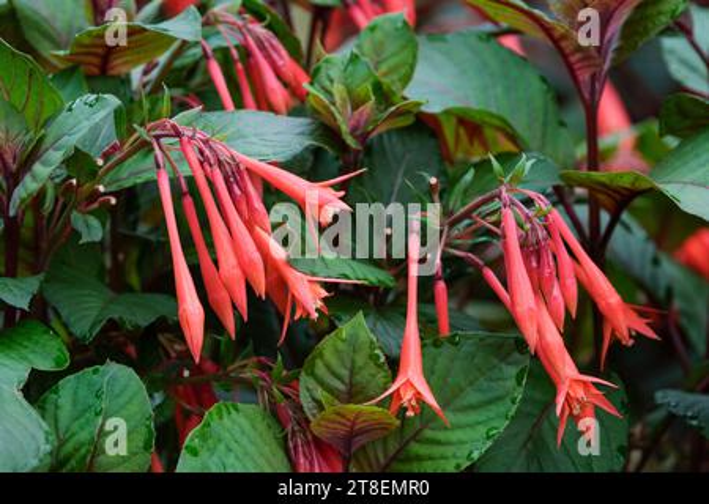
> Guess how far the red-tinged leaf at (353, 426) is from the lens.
0.476 m.
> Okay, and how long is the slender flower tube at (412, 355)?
0.055 m.
